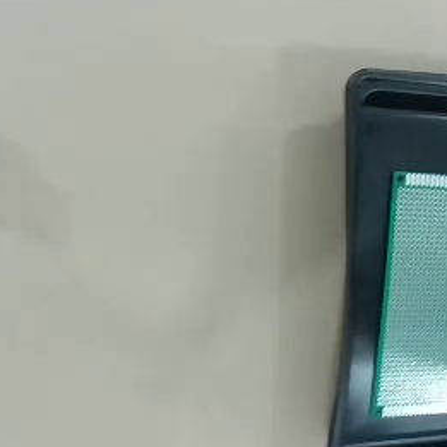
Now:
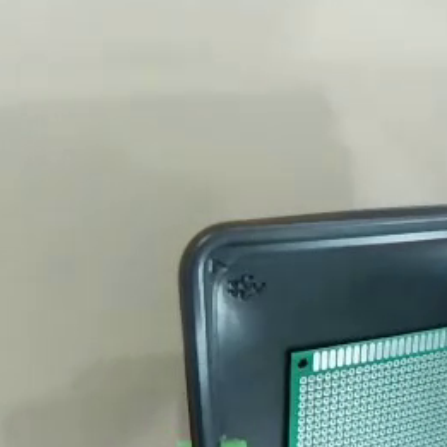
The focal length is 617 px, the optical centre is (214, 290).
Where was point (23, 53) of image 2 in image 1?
out of view
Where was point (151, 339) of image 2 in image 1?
[287, 186]
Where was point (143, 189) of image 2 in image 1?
[297, 77]
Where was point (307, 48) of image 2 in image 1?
[424, 4]
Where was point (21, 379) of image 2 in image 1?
[188, 194]
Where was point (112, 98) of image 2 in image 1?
[283, 13]
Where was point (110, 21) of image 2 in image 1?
out of view
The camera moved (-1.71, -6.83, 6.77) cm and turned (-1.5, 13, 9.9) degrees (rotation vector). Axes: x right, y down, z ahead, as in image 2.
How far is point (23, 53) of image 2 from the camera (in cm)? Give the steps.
Same point in image 1: out of view, so can't triangulate
Estimated depth ≈ 16.4 cm
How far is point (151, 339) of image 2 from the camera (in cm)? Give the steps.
Same point in image 1: (287, 186)
Lens distortion: small
With the camera's turn undone = (287, 186) rotated by (1.5, -13, -9.9) degrees = (127, 170)
Parallax in y = 170 − 339 = -169 px
Pixels from centre = 170 − 290 = -120 px
Depth = (focal length × move down − pixels from centre × move ahead) ÷ parallax = (617 × (-6.83) − (-120) × 6.77) ÷ (-169) = (-4214.11 − (-812.4)) ÷ (-169) = -3401.71 ÷ (-169) = 20.1 cm
